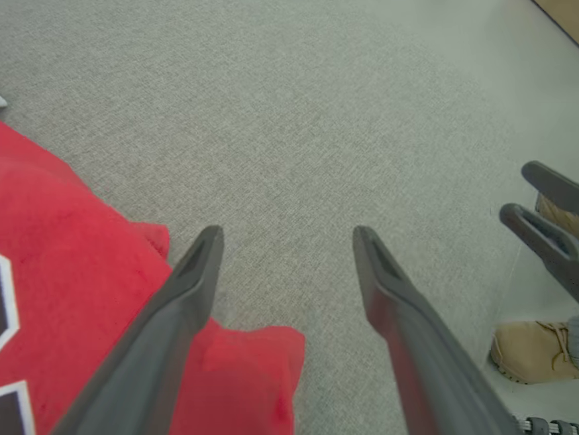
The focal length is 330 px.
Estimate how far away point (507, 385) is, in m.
0.562
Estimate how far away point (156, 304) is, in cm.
7.4
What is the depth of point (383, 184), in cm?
24.3
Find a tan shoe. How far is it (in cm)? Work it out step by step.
Location: (530, 356)
Edges: (535, 321), (541, 382)
Size in pixels = √((541 - 535)² + (382 - 321)²) = 61 px
Actual size ≈ 10.5 cm
Depth = focal length × actual size / size in pixels = 330 × 10.5 / 61 = 56.8 cm
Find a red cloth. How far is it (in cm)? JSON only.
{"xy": [6, 197], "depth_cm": 11.4}
